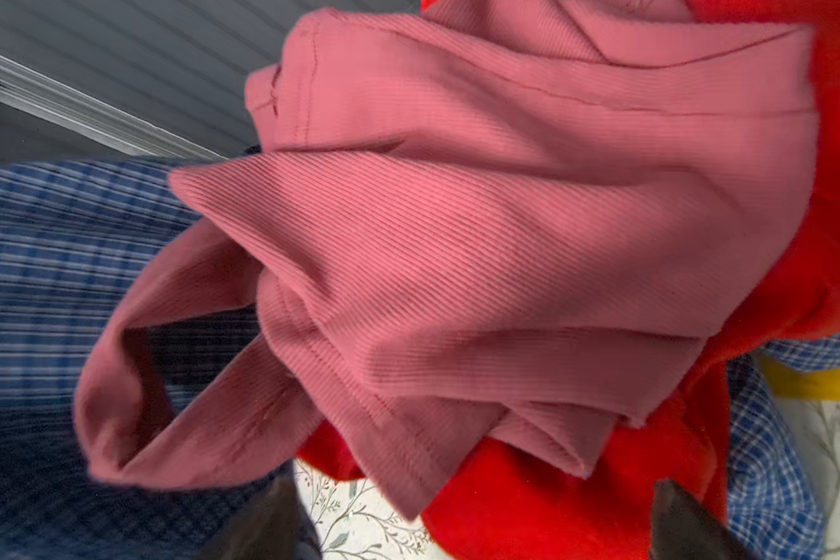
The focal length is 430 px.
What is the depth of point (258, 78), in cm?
18.4
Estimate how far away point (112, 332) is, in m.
0.13
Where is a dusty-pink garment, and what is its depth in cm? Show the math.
Position in the image: (516, 203)
Edge pixels: (187, 203), (767, 269)
Span in pixels = √((767 - 187)² + (269 - 203)²) = 584 px
Physical span ≈ 17.8 cm
Depth = focal length × physical span / span in pixels = 430 × 17.8 / 584 = 13.1 cm
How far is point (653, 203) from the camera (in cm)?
12.3
